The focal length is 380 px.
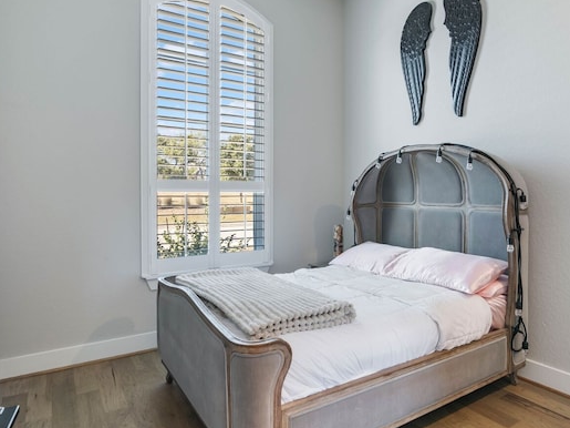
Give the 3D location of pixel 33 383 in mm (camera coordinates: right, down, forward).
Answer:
(-1557, 1048, 2558)

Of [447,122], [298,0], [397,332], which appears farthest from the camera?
[298,0]

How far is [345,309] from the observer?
5.78ft

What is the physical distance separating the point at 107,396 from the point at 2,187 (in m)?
1.45

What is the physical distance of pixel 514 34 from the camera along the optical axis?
238 centimetres

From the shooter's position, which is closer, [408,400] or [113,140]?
[408,400]

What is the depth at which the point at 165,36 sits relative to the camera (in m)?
2.95

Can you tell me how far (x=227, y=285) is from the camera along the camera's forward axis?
215 centimetres

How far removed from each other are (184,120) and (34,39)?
1.04 meters

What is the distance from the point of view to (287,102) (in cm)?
355

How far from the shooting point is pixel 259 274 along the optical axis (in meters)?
2.43

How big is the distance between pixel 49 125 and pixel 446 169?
9.08 feet

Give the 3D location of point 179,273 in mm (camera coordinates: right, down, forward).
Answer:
(-817, 461, 3103)

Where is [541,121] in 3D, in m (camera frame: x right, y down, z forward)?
(1.60, -0.57, 2.26)

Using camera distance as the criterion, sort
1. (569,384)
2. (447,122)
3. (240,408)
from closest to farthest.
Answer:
(240,408) < (569,384) < (447,122)

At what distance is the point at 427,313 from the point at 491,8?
2.12 m

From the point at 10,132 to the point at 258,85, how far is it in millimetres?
1824

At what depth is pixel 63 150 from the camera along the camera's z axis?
2.71 meters

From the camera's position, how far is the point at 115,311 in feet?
9.59

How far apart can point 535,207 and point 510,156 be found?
14.6 inches

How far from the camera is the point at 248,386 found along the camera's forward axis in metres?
1.39

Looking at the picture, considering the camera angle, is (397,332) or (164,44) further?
(164,44)

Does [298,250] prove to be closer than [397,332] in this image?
No
